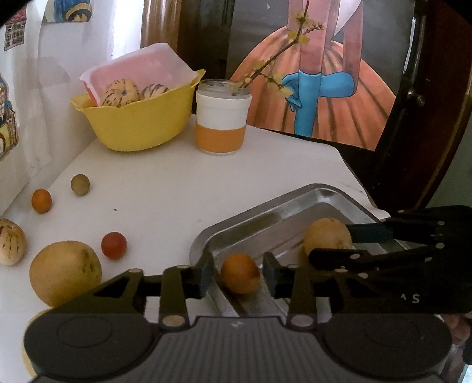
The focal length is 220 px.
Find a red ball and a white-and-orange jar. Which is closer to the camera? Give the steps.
Red ball: at (113, 245), depth ~ 16.5 cm
White-and-orange jar: at (221, 117), depth ~ 29.0 cm
Compare the depths: 16.5 < 29.0
Closer: red ball
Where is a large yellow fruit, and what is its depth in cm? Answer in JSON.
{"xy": [65, 272], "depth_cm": 10.4}
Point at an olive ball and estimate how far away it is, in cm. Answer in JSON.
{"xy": [80, 184], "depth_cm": 21.7}
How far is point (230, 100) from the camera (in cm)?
27.4
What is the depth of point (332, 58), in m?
0.507
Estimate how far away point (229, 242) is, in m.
0.202
